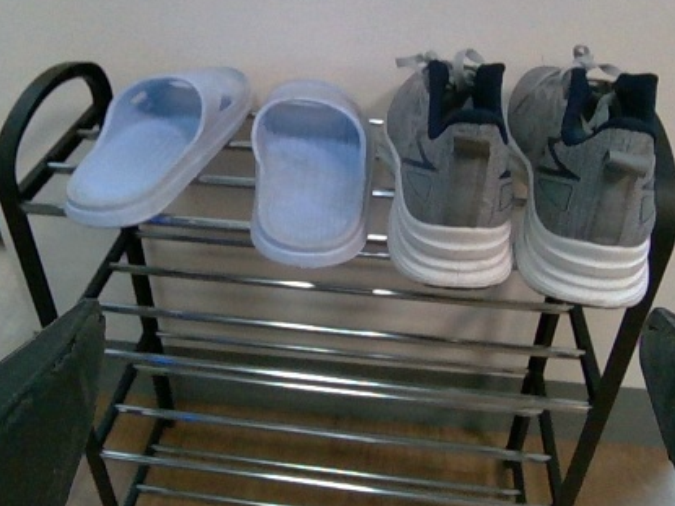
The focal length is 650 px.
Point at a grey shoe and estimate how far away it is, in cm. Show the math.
Location: (583, 122)
Opposite edges: (528, 175), (652, 177)
Size in pixels = √((652 − 528)² + (177 − 175)²) = 124 px
True size ≈ 7.3 cm
Depth = focal length × true size / size in pixels = 650 × 7.3 / 124 = 38.3 cm
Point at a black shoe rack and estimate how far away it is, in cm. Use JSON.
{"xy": [503, 503], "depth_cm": 71.7}
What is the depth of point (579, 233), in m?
0.384
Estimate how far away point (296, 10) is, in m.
0.560
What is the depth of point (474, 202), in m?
0.394
